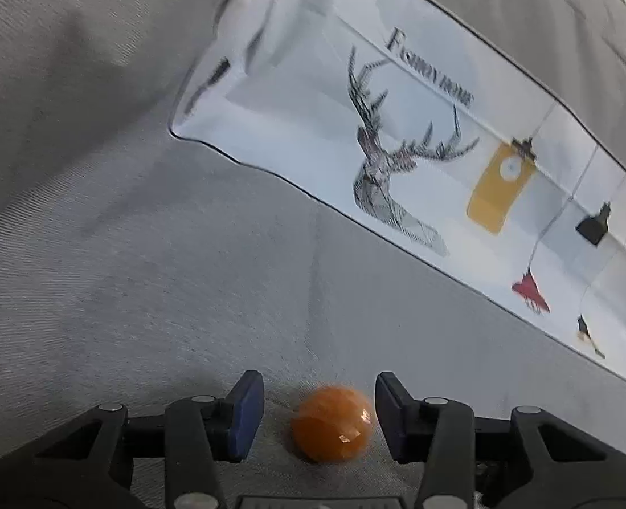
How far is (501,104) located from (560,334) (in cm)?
30.4

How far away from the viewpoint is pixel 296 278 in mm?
278

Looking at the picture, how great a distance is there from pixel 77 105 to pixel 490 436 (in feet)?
0.547

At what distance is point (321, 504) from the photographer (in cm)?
5.9

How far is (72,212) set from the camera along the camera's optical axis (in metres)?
0.196

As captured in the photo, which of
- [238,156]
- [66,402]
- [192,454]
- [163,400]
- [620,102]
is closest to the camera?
[192,454]

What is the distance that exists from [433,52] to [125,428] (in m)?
0.478

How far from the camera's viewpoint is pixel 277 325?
0.779 feet

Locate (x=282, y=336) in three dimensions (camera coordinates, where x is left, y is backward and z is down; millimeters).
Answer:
(17, -233, 45)

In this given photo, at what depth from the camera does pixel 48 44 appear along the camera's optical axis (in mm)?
89

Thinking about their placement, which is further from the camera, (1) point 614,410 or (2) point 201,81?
(1) point 614,410

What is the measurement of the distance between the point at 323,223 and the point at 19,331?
249mm

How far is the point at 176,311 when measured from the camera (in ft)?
0.673

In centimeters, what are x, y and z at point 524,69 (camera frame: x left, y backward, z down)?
(-25.8, -44.1, -23.2)

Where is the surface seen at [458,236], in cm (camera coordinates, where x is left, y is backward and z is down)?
(-17.3, -48.7, -2.2)

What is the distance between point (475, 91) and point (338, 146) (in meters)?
0.184

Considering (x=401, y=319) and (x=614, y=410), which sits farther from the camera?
(x=614, y=410)

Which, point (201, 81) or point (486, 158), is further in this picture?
point (486, 158)

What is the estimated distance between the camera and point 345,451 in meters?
0.166

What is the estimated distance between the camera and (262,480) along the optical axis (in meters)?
0.162

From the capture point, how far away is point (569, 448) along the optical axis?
0.235 feet

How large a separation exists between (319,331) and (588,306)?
0.529 meters

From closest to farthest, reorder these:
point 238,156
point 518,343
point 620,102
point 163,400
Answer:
1. point 163,400
2. point 238,156
3. point 518,343
4. point 620,102
